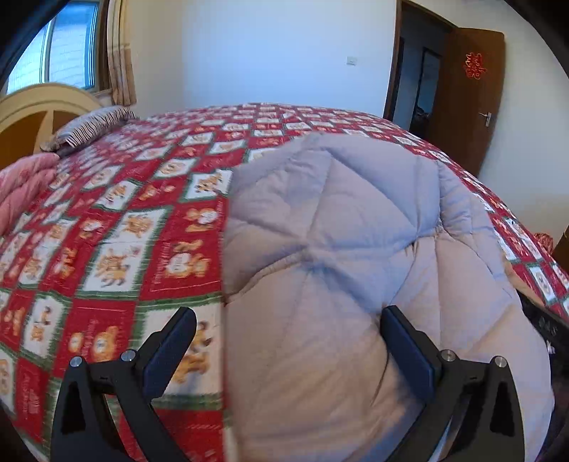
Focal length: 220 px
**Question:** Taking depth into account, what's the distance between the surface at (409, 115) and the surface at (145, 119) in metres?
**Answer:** Estimated: 3.824 m.

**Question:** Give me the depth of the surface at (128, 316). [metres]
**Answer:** I'd say 0.150 m.

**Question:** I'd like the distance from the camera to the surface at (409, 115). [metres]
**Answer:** I'd estimate 2.971 m.

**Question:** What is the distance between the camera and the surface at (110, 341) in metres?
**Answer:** Looks like 0.128 m.

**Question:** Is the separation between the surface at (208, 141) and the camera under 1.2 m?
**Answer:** Yes.

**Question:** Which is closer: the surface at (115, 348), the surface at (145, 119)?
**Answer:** The surface at (115, 348), by the look of it.

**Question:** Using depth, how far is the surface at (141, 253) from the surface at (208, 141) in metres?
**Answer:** About 0.389 m apart.

